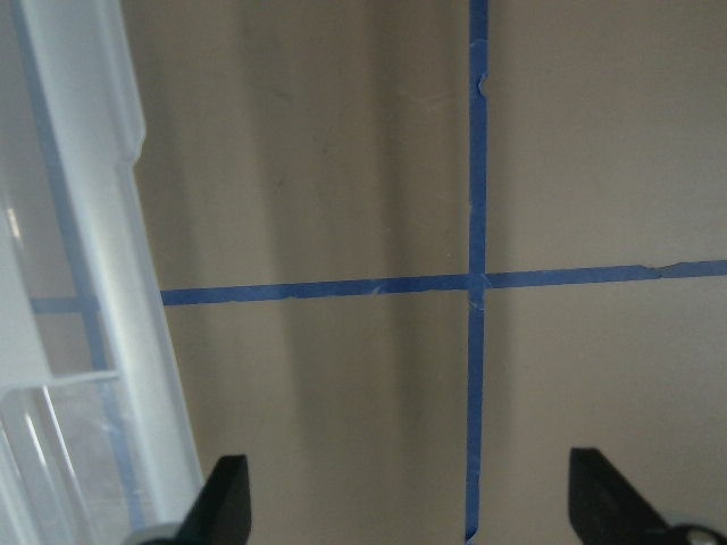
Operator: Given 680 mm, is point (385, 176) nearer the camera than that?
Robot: yes
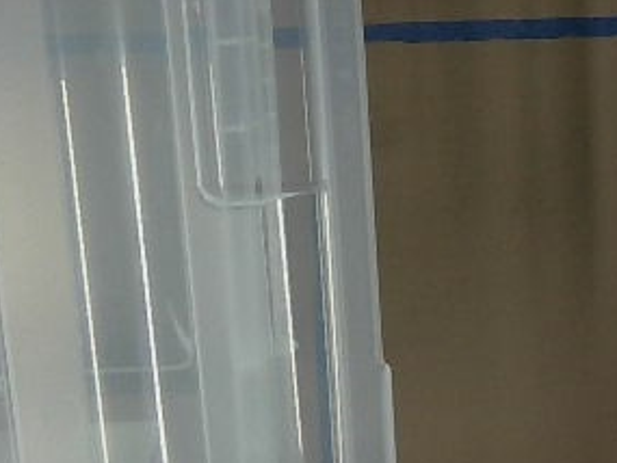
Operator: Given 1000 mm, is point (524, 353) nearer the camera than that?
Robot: yes
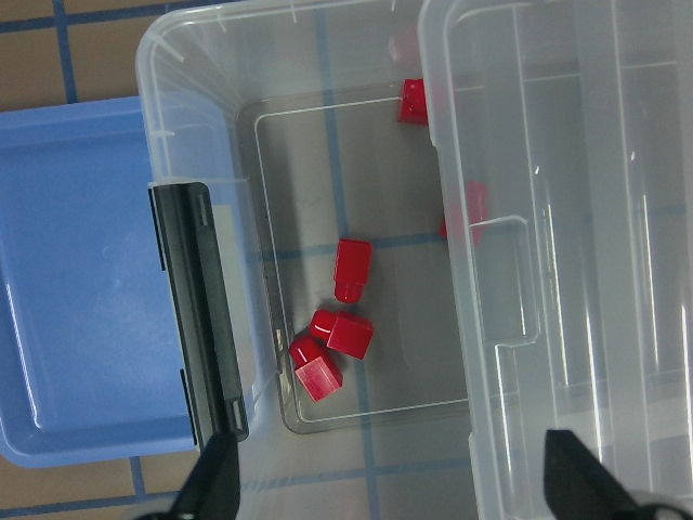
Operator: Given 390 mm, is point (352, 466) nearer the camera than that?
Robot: no
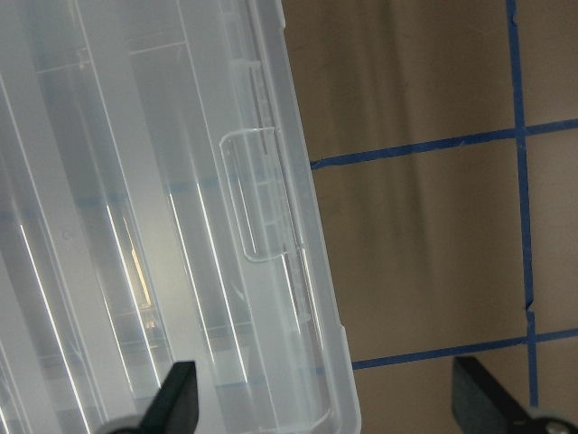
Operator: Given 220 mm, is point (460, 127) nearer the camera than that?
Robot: no
